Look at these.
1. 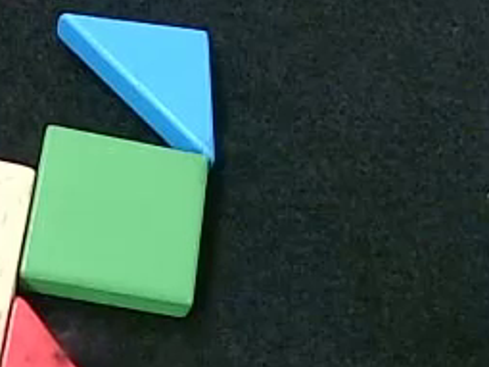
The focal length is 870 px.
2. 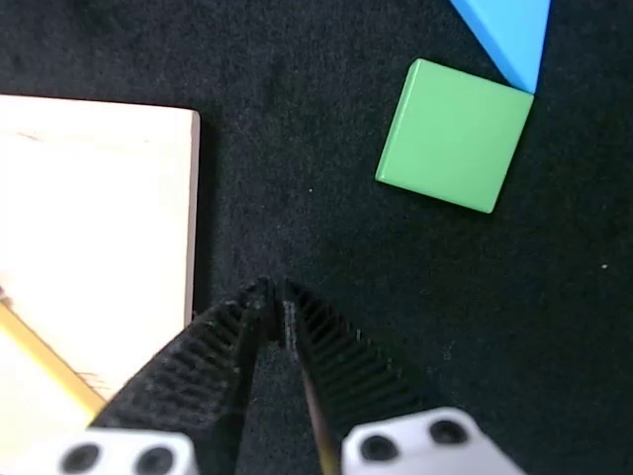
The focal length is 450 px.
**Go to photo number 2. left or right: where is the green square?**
right

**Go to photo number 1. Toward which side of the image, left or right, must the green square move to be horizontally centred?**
right

